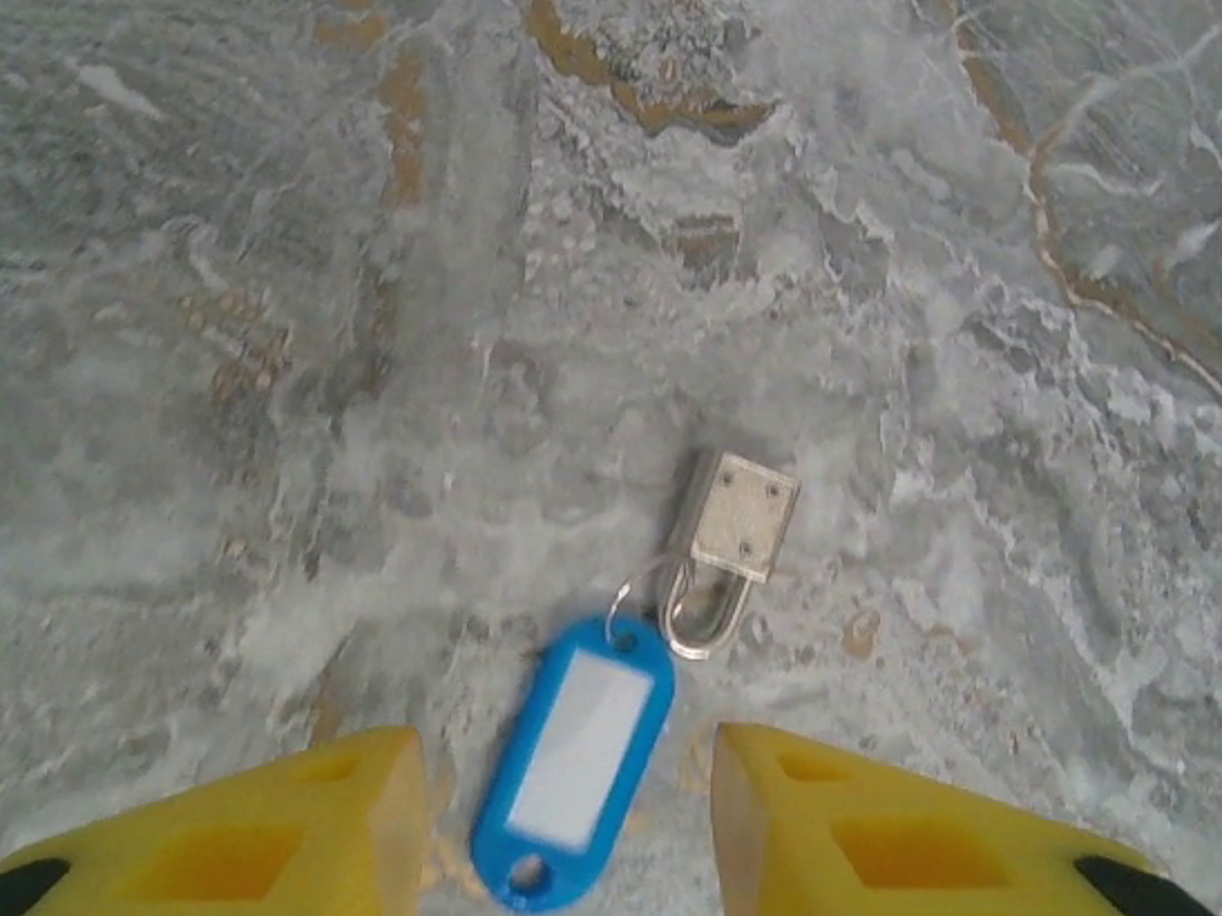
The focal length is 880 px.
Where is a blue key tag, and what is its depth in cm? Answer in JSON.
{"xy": [604, 684], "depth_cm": 13.9}
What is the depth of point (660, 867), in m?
0.146
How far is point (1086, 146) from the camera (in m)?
0.166
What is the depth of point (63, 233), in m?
0.120
